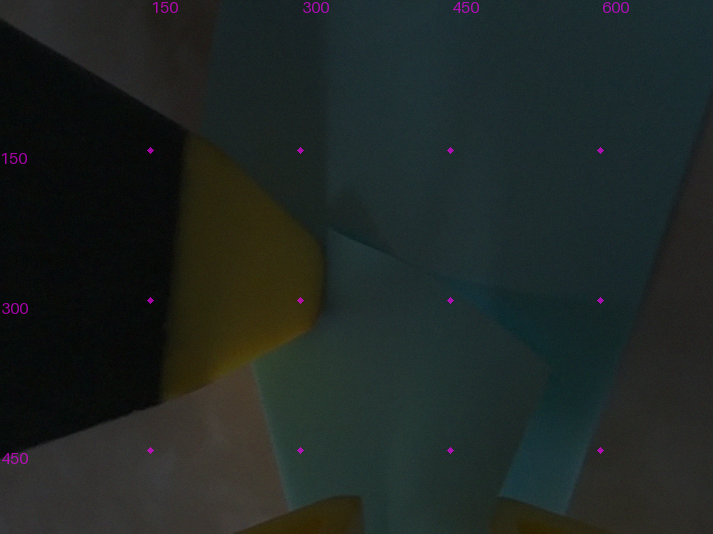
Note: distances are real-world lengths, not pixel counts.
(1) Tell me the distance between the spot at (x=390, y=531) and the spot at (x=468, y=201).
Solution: Roughly 5.9 centimetres
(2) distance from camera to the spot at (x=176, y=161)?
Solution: Roughly 8.7 centimetres
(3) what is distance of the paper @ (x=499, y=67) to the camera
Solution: Roughly 9.9 centimetres
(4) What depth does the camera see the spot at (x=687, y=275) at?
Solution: Roughly 8.2 centimetres
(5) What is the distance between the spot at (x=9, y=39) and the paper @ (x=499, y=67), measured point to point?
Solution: Roughly 6.6 centimetres
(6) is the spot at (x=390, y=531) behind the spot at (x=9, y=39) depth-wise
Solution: Yep
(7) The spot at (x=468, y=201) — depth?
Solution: Roughly 10.2 centimetres
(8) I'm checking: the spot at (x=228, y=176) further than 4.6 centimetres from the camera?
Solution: Yep
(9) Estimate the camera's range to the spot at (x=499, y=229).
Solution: Roughly 9.9 centimetres
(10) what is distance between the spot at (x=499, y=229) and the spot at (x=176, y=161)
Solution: Roughly 4.8 centimetres
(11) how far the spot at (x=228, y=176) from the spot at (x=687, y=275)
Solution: Roughly 6.4 centimetres
